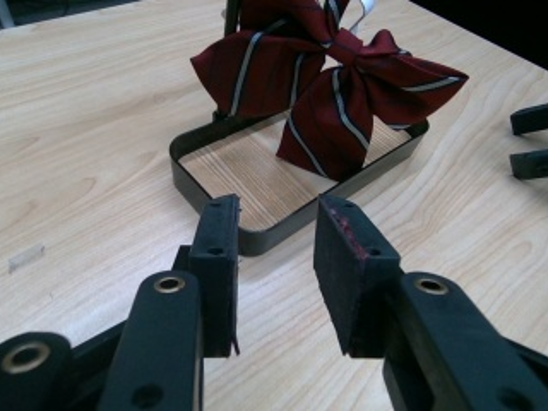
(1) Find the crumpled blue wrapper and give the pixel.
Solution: not in view
(2) Tell me whether the spot at pixel (154, 79) is closer to the camera than the spot at pixel (519, 295).
Solution: no
